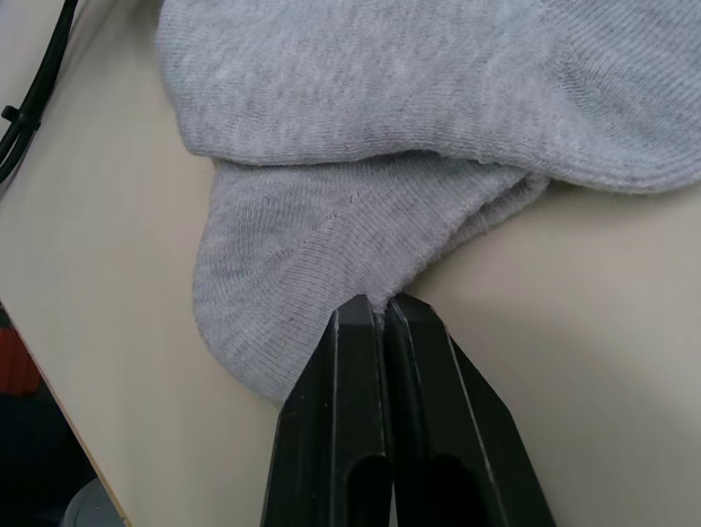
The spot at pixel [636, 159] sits 7.6 cm from the camera.
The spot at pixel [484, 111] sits 8.2 cm from the camera.
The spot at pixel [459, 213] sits 8.7 cm from the camera.
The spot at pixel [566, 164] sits 7.8 cm from the camera.
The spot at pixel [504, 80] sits 8.4 cm from the camera.
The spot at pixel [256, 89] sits 12.3 cm from the camera.
